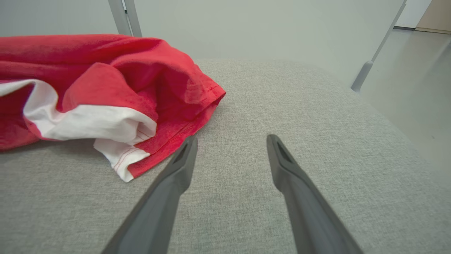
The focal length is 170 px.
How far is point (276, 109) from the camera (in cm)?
23.8
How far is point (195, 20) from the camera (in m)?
0.591
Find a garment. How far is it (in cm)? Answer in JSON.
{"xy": [111, 88], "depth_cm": 13.5}
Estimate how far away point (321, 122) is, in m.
0.227
